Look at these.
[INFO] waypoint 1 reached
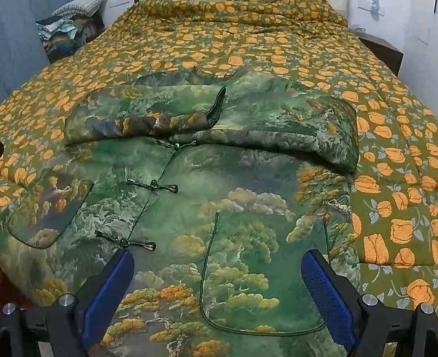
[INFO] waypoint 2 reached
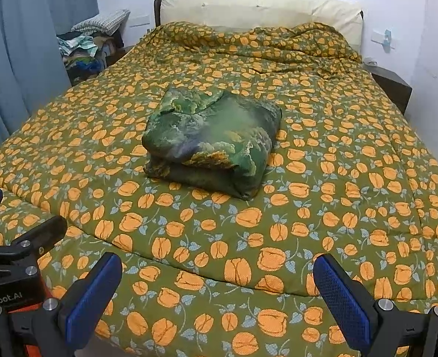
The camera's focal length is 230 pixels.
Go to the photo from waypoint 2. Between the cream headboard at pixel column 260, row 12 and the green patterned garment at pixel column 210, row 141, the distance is 153.6 centimetres.
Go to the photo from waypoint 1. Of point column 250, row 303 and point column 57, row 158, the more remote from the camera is point column 57, row 158.
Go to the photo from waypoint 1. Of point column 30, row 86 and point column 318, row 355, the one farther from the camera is point column 30, row 86.
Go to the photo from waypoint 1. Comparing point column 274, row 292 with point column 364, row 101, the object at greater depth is point column 364, row 101.
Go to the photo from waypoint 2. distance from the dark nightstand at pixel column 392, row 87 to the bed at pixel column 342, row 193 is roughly 147.2 centimetres
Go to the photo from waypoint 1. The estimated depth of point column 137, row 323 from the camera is 17.8 centimetres.
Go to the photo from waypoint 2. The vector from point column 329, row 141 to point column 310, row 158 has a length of 12.0 centimetres.
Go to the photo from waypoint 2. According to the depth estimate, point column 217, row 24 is 150.9 centimetres from the camera.
